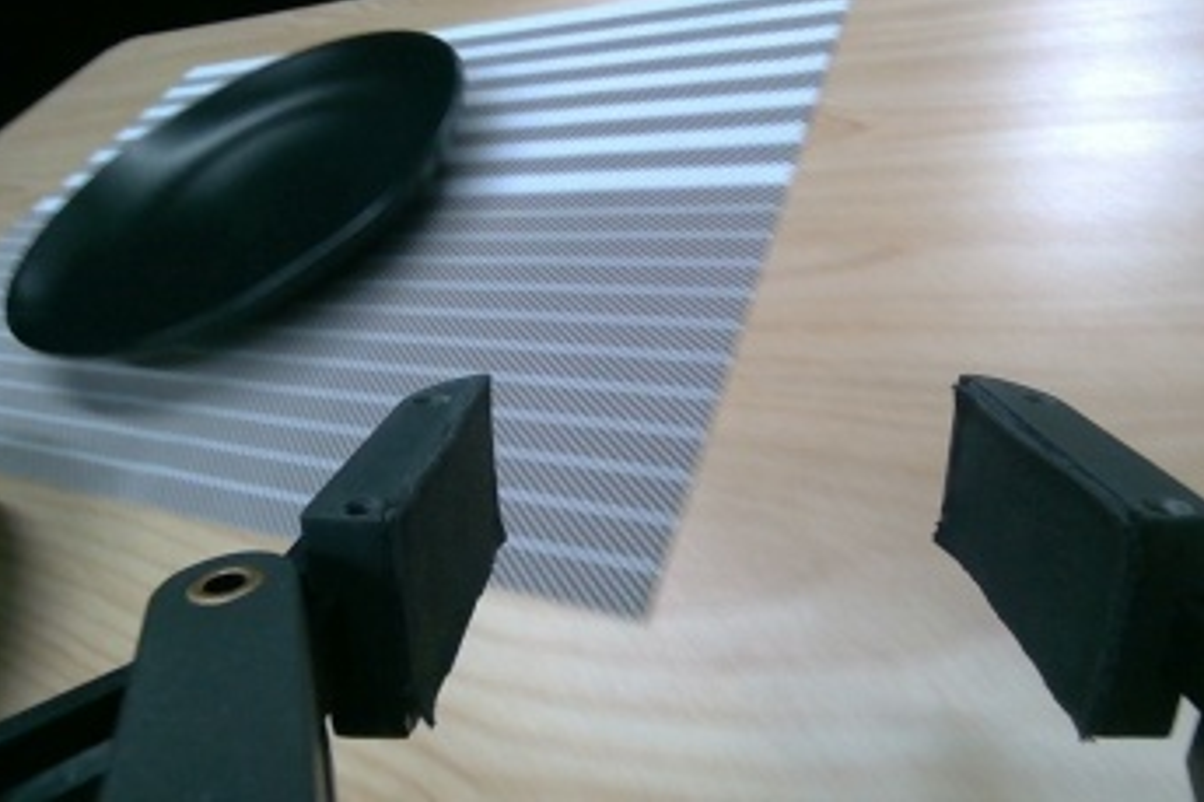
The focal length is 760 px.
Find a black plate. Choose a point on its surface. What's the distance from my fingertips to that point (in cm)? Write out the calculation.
Where the fingertips would meet: at (720, 425), depth ≈ 11.2 cm
Black plate: at (236, 187), depth ≈ 36.8 cm
Ahead = object depth - fingertip depth = 36.8 - 11.2 = 25.6 cm
Right of the fingertips ≈ -21.5 cm
Down from the fingertips ≈ -10.1 cm
Straight-line distance = √(ahead² + right² + down²) = √(25.6² + (-21.5)² + (-10.1)²) = 34.9 cm
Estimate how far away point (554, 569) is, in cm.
18.8
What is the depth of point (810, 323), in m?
0.213
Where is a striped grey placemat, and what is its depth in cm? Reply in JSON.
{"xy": [621, 225], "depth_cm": 26.7}
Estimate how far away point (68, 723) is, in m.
0.061
